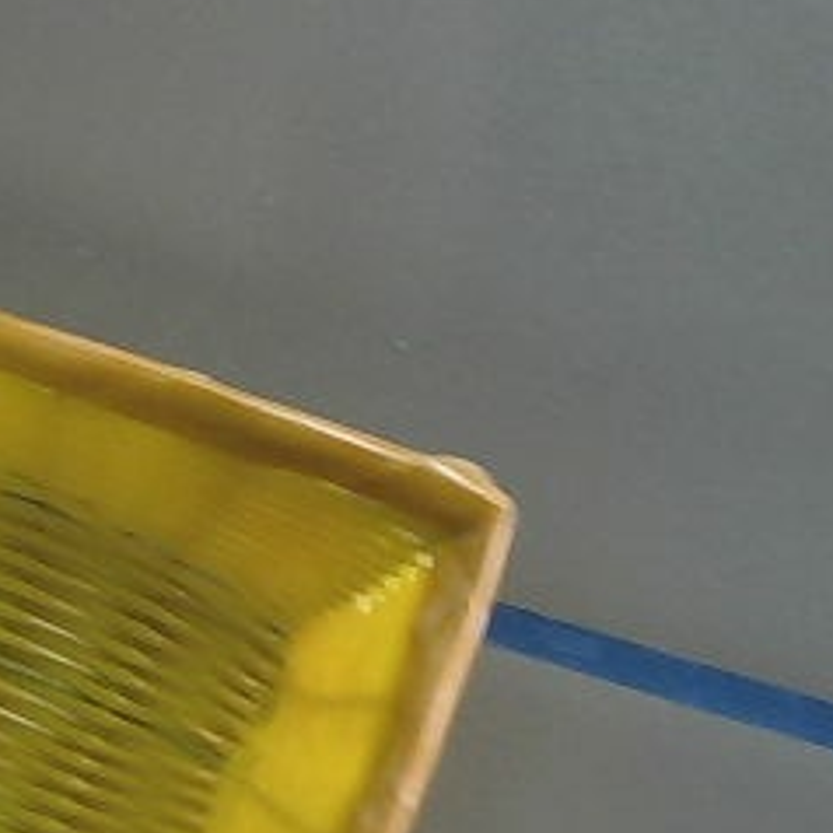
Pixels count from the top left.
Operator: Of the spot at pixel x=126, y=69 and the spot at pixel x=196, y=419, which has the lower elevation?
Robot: spot at pixel x=126, y=69
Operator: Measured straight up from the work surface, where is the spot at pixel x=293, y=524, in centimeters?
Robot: 4.3
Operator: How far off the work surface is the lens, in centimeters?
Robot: 37.1
